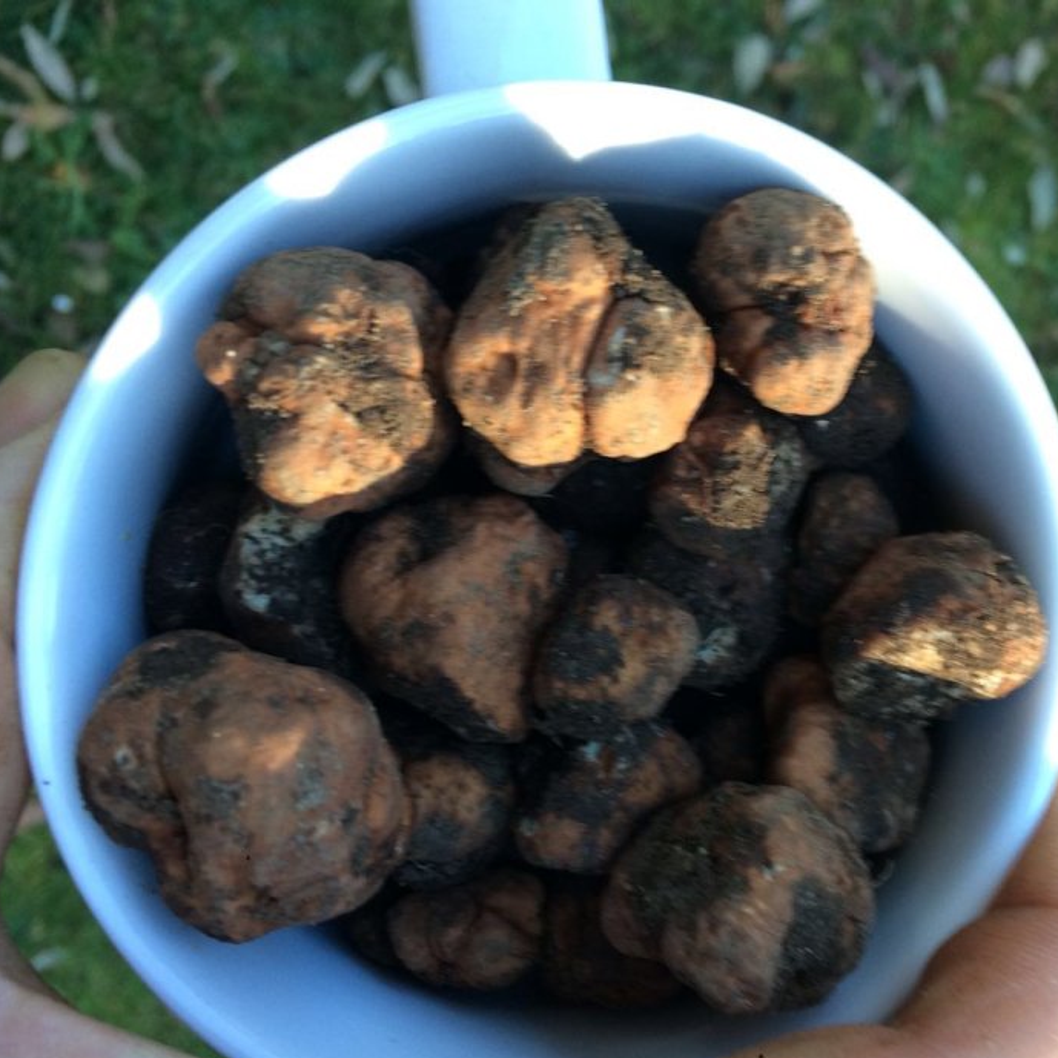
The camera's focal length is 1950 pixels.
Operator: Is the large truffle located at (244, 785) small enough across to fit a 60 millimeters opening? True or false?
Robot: True.
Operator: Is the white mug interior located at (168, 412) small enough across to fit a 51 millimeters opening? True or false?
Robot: False.
